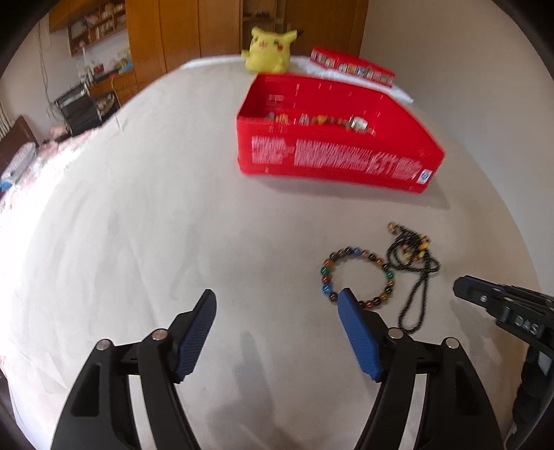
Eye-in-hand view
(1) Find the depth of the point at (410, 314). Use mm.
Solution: 151 mm.
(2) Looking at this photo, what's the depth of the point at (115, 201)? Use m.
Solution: The camera is 0.201 m from the point at (115, 201).
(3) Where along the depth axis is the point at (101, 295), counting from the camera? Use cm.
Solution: Depth: 14.0 cm.
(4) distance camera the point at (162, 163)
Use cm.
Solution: Roughly 23.9 cm from the viewpoint.
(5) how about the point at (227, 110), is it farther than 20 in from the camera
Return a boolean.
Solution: False
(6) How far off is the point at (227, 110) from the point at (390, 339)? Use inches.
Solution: Around 15.6 in.
